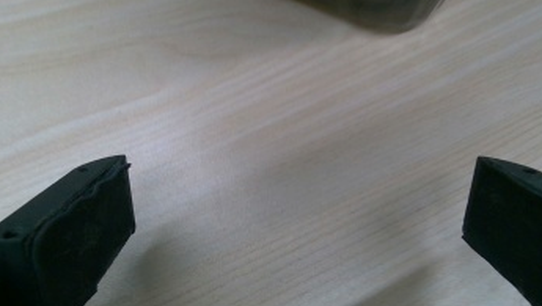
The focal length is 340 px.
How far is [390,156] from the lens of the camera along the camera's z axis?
0.125 meters

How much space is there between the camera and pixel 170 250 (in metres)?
0.107

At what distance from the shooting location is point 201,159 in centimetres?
12.2

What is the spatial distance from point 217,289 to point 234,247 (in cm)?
1.3

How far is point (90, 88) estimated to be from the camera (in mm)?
133

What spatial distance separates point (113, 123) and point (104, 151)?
0.012 m

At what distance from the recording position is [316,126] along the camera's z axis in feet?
0.425

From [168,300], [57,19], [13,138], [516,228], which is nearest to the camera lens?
[516,228]

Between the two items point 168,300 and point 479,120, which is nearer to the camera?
point 168,300

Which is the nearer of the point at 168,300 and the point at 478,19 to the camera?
the point at 168,300

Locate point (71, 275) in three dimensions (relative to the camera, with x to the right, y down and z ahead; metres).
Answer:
(-0.038, 0.023, 0.064)

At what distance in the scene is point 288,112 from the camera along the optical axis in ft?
0.433

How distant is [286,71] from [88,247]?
99 mm

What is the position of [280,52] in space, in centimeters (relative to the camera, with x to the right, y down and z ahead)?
(0.4, -4.3, 14.5)

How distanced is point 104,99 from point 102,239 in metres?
0.075

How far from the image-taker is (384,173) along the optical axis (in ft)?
0.399

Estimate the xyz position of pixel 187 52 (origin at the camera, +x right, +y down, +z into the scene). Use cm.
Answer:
(-3.5, -4.2, 14.3)

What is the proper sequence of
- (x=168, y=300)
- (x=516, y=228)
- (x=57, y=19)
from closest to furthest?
1. (x=516, y=228)
2. (x=168, y=300)
3. (x=57, y=19)

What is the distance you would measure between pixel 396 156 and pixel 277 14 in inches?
3.28

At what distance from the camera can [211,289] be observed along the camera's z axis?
4.04 inches

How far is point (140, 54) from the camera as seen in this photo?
0.465 ft

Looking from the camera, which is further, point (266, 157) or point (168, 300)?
point (266, 157)

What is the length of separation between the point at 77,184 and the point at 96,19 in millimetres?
109
